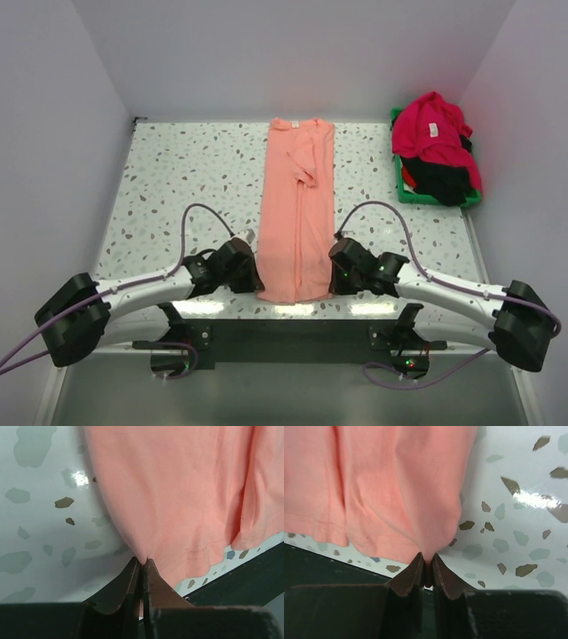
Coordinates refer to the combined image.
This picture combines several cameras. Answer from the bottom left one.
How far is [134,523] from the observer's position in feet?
0.458

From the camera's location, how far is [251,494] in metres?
0.181

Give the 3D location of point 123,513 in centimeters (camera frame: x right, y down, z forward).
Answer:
(-1.1, -1.2, 13.4)

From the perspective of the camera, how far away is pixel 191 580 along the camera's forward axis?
21.2cm

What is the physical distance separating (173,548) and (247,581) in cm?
16.5

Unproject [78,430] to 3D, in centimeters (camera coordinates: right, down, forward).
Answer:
(-3.4, -5.4, 11.0)

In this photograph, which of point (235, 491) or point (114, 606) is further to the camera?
point (235, 491)

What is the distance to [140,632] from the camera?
50 mm

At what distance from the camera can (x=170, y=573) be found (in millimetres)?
176

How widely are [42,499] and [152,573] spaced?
7.2 cm

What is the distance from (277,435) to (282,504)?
0.071 meters

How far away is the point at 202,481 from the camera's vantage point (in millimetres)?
160

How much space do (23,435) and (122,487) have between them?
56 millimetres

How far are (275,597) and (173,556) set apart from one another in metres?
0.282

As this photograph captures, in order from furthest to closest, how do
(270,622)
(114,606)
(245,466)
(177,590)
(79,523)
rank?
(177,590) > (245,466) > (79,523) > (114,606) > (270,622)

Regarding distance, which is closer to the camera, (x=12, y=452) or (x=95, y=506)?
(x=12, y=452)

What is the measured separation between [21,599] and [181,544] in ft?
0.388

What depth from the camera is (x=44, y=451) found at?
0.351ft

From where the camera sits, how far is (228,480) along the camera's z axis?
0.167 meters

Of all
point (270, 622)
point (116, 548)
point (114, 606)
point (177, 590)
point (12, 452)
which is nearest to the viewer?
point (270, 622)

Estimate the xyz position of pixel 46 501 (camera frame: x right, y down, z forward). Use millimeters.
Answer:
(-53, -17, 118)

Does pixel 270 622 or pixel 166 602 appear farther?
pixel 166 602

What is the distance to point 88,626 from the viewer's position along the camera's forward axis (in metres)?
0.037
